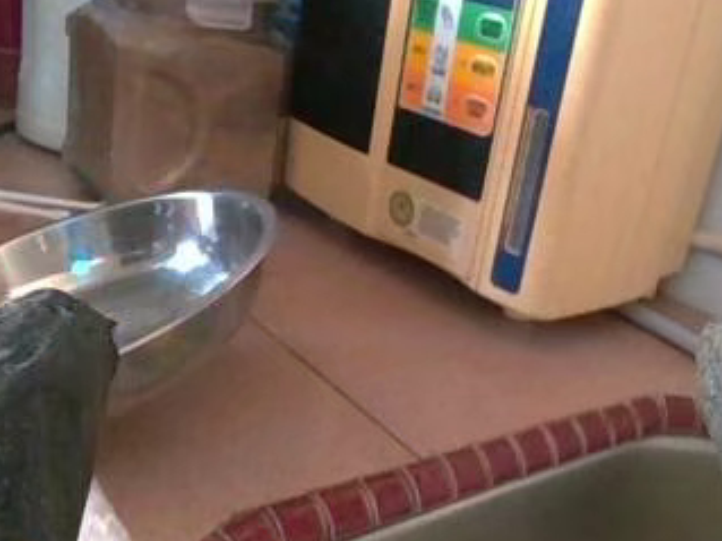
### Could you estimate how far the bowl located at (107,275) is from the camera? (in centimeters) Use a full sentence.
Along the camera's viewing axis, the bowl located at (107,275) is 37.3 cm out.

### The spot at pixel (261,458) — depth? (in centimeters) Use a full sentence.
The z-distance from the camera to the spot at pixel (261,458) is 33.6 cm.

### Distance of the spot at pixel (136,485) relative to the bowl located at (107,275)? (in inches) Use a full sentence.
A string stretched from the bowl located at (107,275) to the spot at pixel (136,485) would measure 4.0 in.

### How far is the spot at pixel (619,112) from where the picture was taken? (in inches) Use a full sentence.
From the lens, the spot at pixel (619,112) is about 16.4 in away.

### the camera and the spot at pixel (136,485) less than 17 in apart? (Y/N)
Y

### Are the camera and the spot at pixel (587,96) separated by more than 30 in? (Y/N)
N

